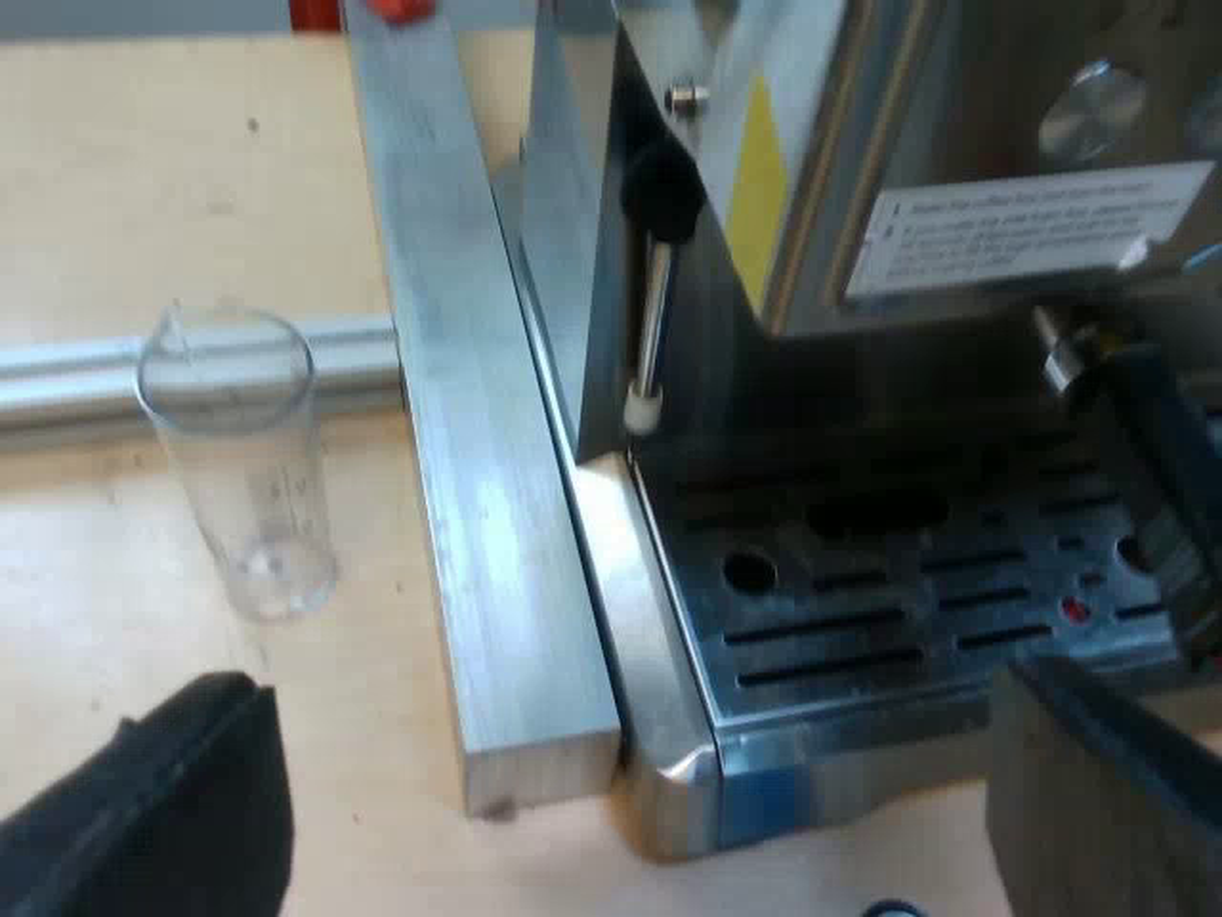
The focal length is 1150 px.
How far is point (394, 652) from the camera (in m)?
0.431
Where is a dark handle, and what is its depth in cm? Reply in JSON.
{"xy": [1165, 478], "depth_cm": 25.6}
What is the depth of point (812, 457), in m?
0.432
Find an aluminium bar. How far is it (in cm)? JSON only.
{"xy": [478, 478], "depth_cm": 41.9}
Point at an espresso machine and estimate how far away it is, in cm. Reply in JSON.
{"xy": [898, 191], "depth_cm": 20.4}
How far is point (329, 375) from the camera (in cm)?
47.3
